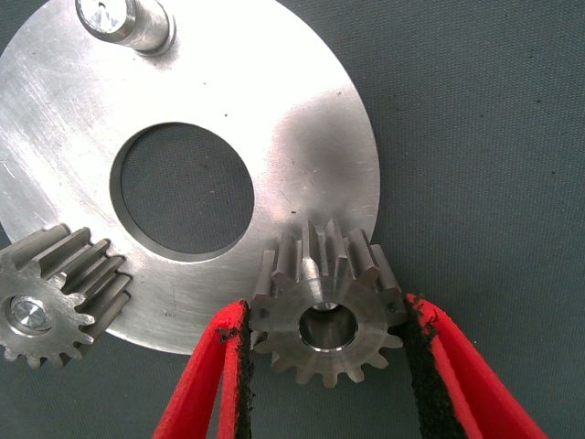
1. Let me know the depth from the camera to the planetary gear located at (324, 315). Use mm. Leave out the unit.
100
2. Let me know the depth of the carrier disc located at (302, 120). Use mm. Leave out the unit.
112
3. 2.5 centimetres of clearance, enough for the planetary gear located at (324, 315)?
No.
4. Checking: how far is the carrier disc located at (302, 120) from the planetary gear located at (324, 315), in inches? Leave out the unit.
2.4
